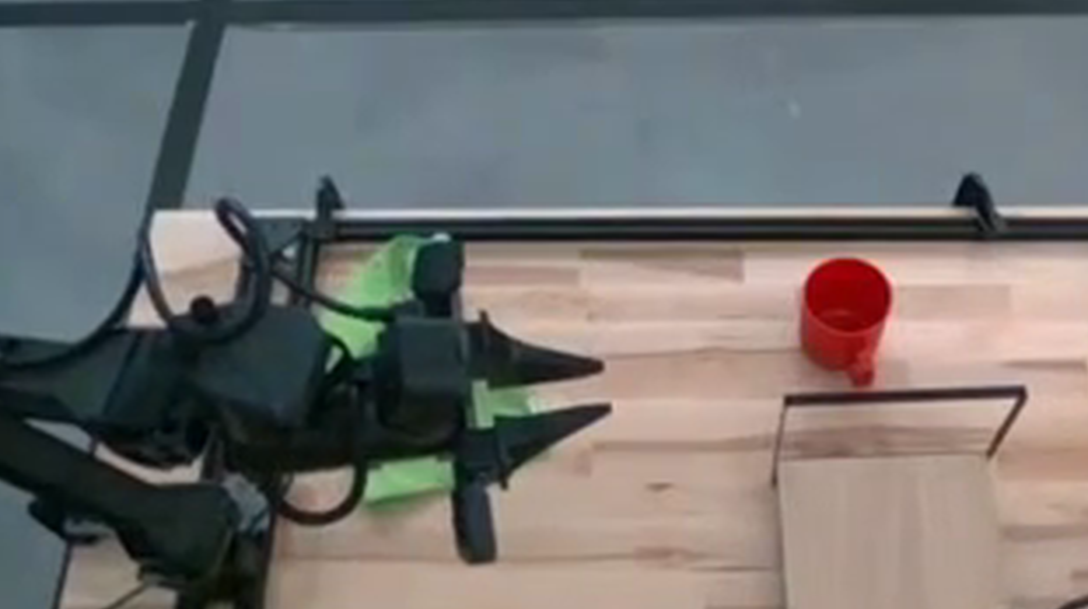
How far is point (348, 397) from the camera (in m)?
0.61
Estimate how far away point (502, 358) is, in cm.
64.2
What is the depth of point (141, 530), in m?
0.87
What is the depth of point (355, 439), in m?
0.60
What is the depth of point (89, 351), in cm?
62.0
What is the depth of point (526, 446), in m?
0.65
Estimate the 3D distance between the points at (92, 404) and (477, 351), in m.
0.21
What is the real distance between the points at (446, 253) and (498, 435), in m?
0.11
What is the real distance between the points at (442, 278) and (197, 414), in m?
0.15
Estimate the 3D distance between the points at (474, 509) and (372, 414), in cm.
7.7
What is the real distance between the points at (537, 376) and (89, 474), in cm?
40.1
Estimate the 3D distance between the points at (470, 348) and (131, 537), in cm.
41.4
